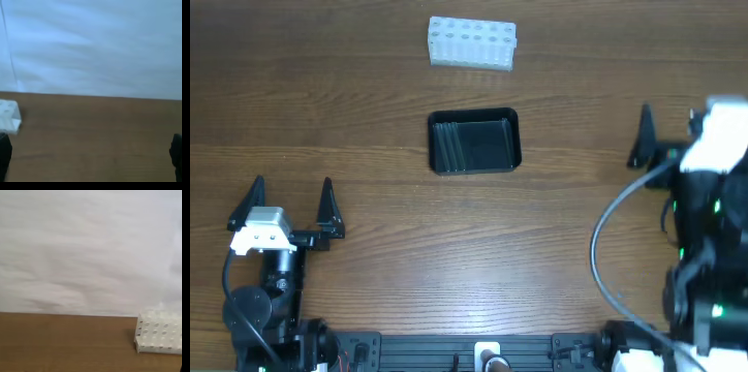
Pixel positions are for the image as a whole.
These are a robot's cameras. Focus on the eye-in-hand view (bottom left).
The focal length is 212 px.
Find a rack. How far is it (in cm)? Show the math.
Position in the image: (176, 334)
Edge pixels: (176, 354), (179, 312)
Size in the image = √((179 - 176)² + (354 - 312)²) = 42 px
Actual size ≈ 10.2 cm
Depth = focal length · actual size / size in the image = 212 · 10.2 / 42 = 51.5 cm
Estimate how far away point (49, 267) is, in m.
0.626
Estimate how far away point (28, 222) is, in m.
0.575
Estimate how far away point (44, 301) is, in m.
0.672
